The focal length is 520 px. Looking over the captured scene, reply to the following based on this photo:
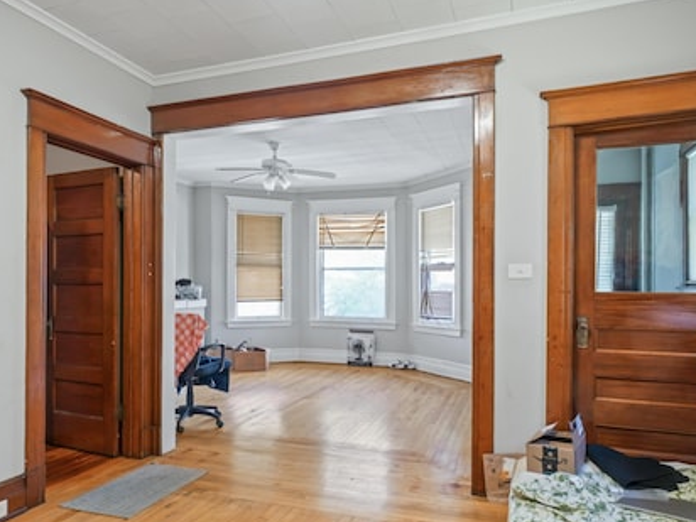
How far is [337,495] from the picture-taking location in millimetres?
3006

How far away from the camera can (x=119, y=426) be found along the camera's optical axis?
3692 millimetres

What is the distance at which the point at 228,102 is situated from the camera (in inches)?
145

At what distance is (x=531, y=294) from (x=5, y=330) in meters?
2.90

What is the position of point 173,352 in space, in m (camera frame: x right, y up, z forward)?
(-1.34, -0.70, 3.92)

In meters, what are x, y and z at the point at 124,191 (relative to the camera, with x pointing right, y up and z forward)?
(-1.62, 0.49, 3.74)

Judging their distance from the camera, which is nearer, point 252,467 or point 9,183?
point 9,183

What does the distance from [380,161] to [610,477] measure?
4.68 m

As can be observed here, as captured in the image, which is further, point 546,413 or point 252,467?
point 252,467

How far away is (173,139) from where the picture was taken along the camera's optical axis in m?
3.93

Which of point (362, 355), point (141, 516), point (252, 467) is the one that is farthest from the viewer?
point (362, 355)

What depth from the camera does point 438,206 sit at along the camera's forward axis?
712 cm

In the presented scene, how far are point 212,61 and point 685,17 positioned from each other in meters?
2.80

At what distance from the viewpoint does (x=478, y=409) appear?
305 centimetres

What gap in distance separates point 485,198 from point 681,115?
1050 millimetres

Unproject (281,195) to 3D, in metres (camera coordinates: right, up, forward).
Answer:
(-1.03, 1.00, 8.03)

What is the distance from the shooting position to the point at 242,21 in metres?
3.10

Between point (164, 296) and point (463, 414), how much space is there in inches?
116

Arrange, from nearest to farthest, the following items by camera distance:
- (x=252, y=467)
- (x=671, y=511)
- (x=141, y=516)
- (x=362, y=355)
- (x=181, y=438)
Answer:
(x=671, y=511)
(x=141, y=516)
(x=252, y=467)
(x=181, y=438)
(x=362, y=355)

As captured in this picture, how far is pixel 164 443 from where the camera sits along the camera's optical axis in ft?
12.3

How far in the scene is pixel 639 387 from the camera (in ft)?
9.45

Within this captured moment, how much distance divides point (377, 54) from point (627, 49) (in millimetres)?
1404

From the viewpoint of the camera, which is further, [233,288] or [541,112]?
[233,288]
